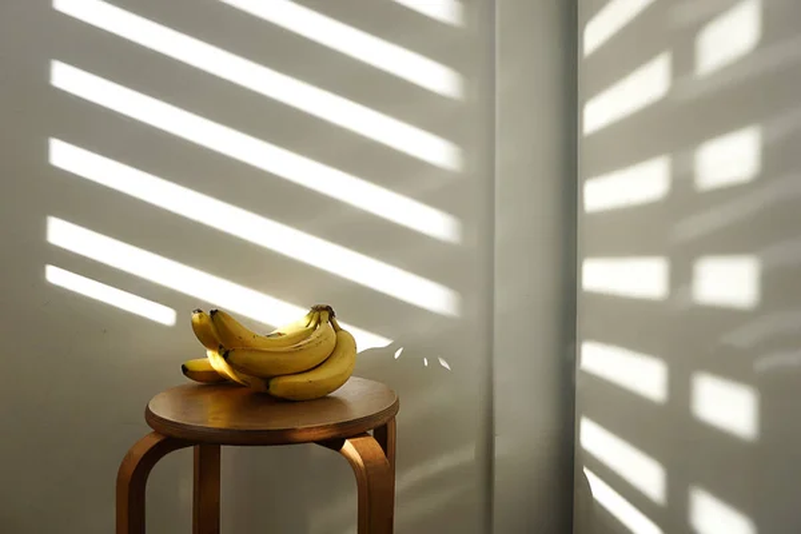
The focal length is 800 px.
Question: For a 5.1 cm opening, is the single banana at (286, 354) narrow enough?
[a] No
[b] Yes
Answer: [b]

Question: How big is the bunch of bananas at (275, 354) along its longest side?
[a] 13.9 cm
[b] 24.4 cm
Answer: [b]

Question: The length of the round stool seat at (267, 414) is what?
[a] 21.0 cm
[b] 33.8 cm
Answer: [b]

